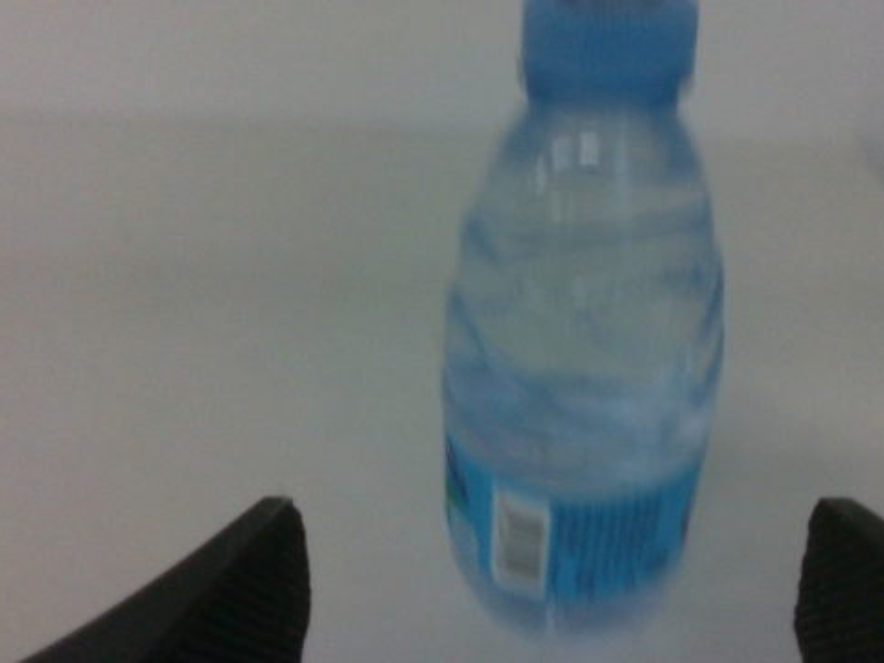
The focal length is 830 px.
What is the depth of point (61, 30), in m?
0.481
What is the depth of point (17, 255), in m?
0.390
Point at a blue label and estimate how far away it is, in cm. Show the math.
Position in the image: (569, 551)
Opposite edges: (447, 513), (683, 540)
Size in the image = sqrt((683 - 447)**2 + (540 - 513)**2) = 238 px
True size ~ 6.1 cm
Distance = focal length * true size / size in the image = 830 * 6.1 / 238 = 21.3 cm
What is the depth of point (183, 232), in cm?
41.1
